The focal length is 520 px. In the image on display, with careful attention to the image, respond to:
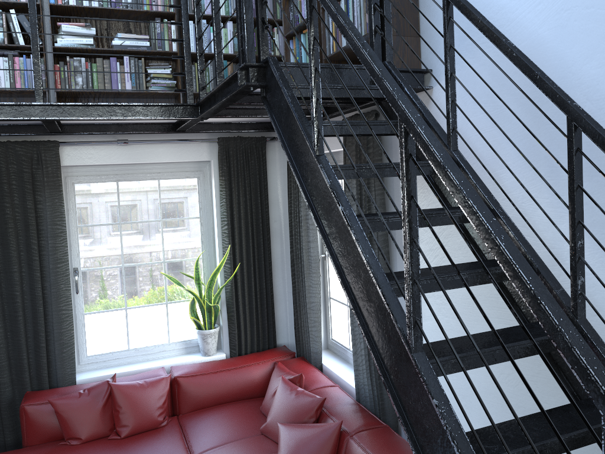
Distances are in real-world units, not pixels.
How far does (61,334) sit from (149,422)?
0.93m

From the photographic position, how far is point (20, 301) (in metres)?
3.68

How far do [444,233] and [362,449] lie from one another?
1219mm

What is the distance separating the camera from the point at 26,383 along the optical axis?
3707 mm

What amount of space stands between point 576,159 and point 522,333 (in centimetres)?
53

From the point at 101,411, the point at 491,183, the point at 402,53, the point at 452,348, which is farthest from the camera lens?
the point at 101,411

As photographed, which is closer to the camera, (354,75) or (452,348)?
(452,348)

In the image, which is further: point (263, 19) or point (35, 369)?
point (35, 369)

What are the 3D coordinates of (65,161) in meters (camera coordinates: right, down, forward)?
(-1.76, -0.33, 3.87)

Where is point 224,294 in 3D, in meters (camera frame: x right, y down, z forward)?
(-0.65, 0.74, 4.35)

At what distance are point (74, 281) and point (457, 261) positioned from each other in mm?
2904

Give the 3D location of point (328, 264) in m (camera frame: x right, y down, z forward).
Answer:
(0.21, 0.47, 4.19)

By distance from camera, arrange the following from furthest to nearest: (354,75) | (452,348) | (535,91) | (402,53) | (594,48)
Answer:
(402,53)
(354,75)
(535,91)
(594,48)
(452,348)

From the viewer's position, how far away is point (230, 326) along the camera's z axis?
4.30 metres

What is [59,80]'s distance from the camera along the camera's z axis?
3598 millimetres

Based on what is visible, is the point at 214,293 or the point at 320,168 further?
the point at 214,293

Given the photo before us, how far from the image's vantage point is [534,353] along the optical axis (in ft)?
4.90

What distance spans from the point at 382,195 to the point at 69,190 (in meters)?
2.46

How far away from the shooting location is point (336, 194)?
1669 mm

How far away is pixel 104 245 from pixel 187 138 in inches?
42.0

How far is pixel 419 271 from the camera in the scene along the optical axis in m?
1.31

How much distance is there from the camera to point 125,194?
13.7ft

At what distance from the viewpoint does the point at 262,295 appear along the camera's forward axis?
4.36m
